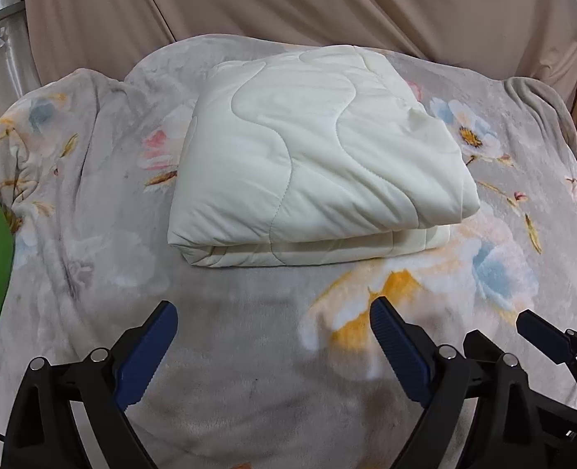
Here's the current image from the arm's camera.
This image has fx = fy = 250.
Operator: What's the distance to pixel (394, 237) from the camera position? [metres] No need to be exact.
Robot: Around 0.22 m.
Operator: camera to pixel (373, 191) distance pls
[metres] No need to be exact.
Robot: It's about 0.18 m away.
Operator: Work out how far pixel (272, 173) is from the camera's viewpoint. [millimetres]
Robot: 190 mm or so.
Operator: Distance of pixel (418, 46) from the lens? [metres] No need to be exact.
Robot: I'd say 0.44 m.
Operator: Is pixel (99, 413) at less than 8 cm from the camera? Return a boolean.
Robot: True
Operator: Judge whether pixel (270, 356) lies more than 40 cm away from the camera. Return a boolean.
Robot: False
